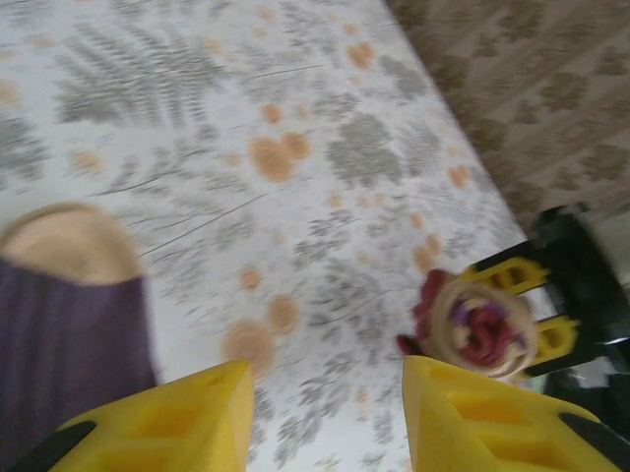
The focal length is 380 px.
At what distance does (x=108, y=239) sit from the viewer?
218mm

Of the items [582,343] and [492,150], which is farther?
[492,150]

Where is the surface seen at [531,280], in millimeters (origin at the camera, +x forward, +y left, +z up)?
(215, -120, -25)

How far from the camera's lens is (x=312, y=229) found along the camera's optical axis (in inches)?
13.91

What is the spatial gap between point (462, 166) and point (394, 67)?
0.20 meters

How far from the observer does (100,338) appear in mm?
201

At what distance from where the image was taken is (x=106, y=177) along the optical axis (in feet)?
0.81

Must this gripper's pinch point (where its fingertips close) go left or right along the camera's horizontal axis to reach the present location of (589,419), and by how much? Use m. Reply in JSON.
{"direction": "right", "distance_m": 0.043}

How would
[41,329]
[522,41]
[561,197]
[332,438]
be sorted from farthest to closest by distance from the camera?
[561,197], [522,41], [332,438], [41,329]

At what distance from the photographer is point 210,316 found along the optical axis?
258 millimetres

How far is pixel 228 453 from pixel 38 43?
0.975 ft

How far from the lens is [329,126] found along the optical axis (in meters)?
0.43

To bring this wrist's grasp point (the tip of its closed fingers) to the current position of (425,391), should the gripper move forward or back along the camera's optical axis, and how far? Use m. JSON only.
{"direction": "back", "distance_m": 0.022}

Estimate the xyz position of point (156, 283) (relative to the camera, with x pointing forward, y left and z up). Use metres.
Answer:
(0.243, 0.103, -0.030)

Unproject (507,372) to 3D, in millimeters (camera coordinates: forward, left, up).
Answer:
(189, -94, -68)

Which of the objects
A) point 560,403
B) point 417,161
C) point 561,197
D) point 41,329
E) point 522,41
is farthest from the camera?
point 561,197

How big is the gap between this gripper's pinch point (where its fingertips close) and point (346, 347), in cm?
24.2

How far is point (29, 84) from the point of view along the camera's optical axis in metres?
0.24

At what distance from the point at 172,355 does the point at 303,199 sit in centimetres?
18.4

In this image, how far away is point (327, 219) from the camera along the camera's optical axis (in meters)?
0.37

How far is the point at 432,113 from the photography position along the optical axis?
0.65 meters

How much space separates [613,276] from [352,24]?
52.1cm

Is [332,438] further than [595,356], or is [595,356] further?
[332,438]

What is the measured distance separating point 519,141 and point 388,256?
464 mm

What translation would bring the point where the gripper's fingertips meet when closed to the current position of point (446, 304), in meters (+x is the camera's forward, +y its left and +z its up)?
(0.103, -0.064, -0.001)

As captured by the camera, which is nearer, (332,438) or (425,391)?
(425,391)

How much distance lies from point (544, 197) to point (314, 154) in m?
0.54
